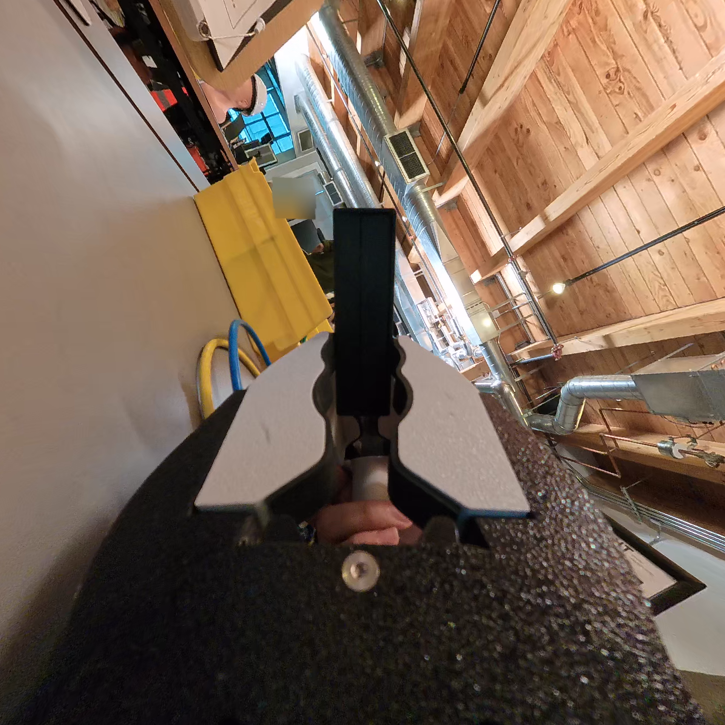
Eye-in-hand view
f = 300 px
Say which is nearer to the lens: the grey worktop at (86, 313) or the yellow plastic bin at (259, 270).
grey worktop
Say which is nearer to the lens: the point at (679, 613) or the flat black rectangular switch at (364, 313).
flat black rectangular switch at (364, 313)
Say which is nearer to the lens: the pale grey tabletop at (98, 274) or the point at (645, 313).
pale grey tabletop at (98, 274)
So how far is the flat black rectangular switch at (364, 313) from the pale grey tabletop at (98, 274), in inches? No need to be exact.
5
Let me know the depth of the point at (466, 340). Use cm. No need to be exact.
443
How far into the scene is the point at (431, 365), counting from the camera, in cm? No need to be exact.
10
